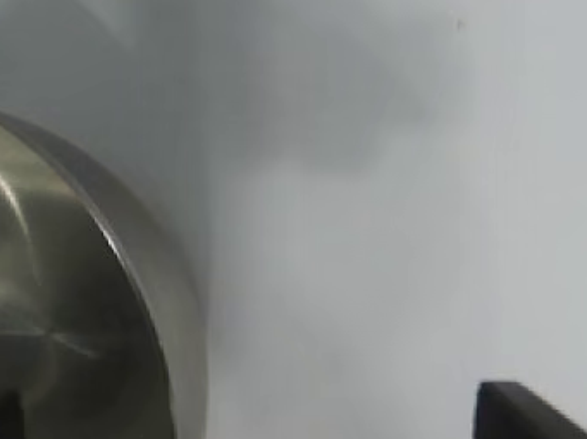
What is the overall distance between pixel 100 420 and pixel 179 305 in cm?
7.3

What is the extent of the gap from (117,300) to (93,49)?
3.49 inches

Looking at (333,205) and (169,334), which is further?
(333,205)

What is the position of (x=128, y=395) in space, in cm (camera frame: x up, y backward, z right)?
(-6.2, -30.7, -5.8)

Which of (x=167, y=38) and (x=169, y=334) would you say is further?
(x=167, y=38)

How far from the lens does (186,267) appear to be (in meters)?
0.300

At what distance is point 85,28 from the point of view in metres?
0.306

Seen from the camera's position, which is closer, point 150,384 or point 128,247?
point 128,247

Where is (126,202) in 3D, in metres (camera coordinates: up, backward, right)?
(0.005, -0.269, -0.051)

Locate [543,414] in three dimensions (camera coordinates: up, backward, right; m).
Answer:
(-0.024, -0.110, 0.030)

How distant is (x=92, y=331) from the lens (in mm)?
310

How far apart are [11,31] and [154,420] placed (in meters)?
0.148

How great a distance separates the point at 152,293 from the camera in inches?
9.00

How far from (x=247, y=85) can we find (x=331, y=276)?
0.069 meters

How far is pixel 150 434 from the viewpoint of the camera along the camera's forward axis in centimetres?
30.2

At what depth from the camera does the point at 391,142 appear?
0.923 ft

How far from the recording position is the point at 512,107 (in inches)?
10.71

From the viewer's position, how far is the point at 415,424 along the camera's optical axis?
11.18 inches

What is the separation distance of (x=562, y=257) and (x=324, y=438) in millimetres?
95

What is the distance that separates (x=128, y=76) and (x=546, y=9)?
0.136 m

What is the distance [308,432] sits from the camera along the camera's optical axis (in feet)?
0.961
